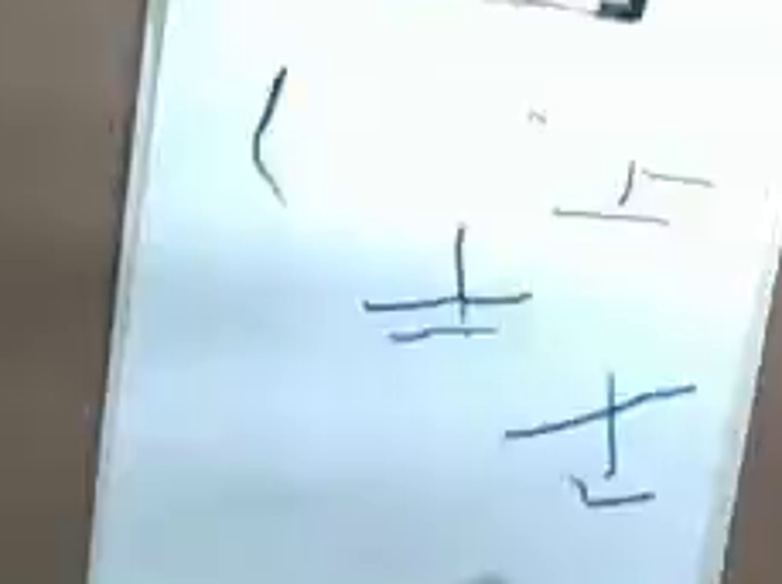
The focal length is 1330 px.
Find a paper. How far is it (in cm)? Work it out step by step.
Position in the image: (449, 254)
Endpoints: (120, 320), (751, 398)
Span in pixels = sqrt((751 - 120)**2 + (398 - 320)**2) = 636 px
Actual span ~ 21.8 cm
Distance from the camera = focal length * actual span / span in pixels = 1330 * 21.8 / 636 = 45.6 cm
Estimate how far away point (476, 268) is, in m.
0.446
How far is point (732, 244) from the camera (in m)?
0.458
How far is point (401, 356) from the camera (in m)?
0.448
